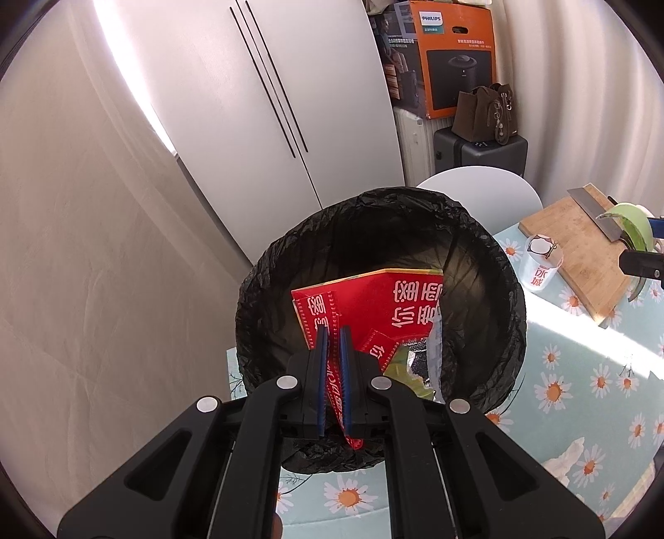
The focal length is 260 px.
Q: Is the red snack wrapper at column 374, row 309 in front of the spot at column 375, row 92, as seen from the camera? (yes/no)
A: Yes
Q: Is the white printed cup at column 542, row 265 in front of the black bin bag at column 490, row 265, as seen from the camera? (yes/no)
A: No
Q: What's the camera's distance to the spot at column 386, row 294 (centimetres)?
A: 13.6 cm
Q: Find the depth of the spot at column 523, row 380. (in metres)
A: 0.247 m
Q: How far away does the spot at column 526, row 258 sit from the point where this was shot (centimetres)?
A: 29.4 cm
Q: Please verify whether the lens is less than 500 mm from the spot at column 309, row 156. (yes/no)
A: No
